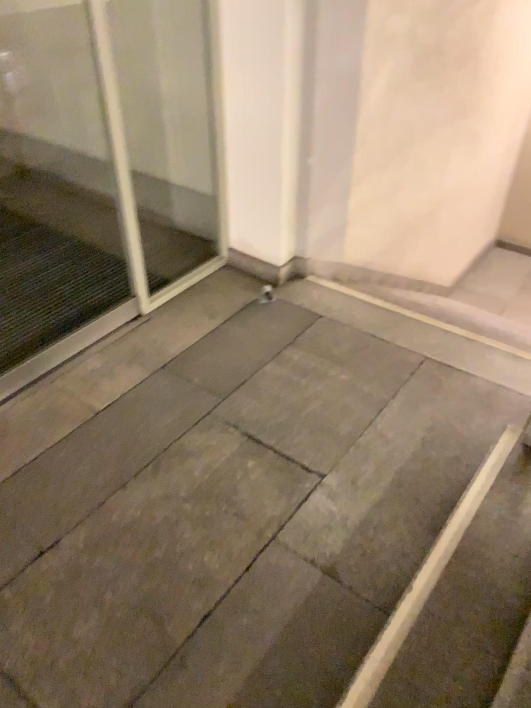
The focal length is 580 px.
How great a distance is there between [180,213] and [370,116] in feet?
4.29

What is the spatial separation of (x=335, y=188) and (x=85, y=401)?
6.26 feet

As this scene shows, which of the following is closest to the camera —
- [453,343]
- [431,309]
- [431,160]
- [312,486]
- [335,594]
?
[335,594]

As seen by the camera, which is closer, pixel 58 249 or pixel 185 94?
pixel 185 94

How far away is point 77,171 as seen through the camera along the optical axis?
4.02 m

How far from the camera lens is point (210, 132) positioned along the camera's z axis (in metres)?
3.09

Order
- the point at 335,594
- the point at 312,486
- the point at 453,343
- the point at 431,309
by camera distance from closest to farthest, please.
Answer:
the point at 335,594
the point at 312,486
the point at 453,343
the point at 431,309

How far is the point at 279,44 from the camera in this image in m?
2.54

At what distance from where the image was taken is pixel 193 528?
1938mm

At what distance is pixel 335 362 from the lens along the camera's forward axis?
8.61ft

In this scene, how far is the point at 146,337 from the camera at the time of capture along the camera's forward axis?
9.11ft

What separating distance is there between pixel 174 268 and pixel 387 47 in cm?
170

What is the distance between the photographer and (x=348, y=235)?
3.78 metres

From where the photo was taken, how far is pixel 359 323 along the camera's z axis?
287 centimetres

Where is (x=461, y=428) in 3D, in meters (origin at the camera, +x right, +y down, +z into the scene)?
(0.78, 0.32, 2.30)

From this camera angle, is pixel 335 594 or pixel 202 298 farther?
pixel 202 298

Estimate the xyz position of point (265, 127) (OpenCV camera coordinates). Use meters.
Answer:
(0.01, -1.03, 2.74)

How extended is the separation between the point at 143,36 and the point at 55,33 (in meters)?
0.79

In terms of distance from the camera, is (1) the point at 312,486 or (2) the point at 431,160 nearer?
(1) the point at 312,486

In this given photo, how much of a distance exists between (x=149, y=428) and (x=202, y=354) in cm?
50

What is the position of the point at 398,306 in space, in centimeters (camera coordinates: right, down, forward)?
(74, -22, 323)

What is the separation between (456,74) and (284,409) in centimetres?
303

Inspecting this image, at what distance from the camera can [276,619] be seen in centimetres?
169
